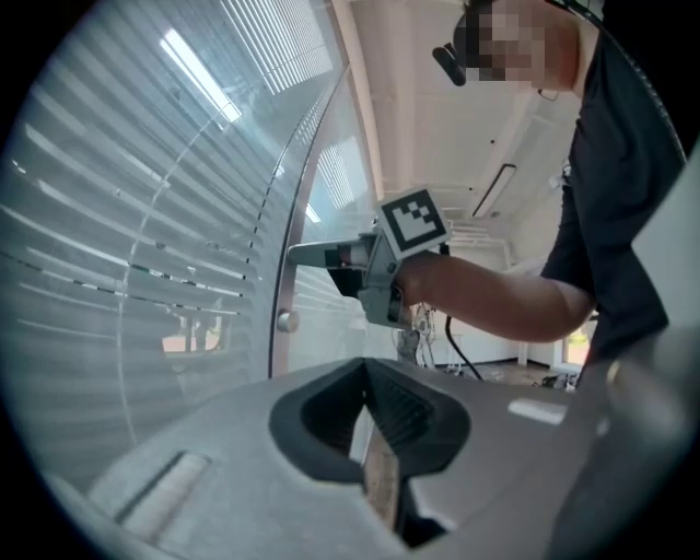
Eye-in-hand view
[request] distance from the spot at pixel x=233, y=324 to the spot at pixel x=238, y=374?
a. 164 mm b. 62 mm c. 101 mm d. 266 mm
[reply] b
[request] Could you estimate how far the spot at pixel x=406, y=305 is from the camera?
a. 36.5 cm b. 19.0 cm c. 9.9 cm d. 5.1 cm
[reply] b
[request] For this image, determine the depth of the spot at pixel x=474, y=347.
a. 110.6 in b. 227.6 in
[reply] a
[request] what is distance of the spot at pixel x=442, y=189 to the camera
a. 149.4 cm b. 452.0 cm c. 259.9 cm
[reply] c
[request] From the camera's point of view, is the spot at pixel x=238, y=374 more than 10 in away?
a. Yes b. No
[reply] b
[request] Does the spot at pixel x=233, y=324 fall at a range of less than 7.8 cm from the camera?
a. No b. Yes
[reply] a
